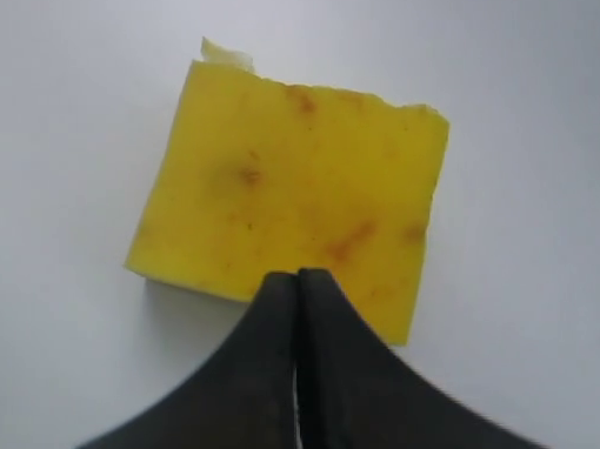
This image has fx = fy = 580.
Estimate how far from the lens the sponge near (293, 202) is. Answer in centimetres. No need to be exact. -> It's about 24 centimetres away.
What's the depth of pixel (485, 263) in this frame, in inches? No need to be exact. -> The depth is 12 inches.
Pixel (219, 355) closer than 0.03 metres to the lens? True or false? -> false
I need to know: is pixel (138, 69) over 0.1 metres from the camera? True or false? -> true
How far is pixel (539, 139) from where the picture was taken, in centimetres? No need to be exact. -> The depth is 33 centimetres.
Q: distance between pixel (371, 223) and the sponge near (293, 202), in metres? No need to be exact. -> Looks like 0.03 metres.
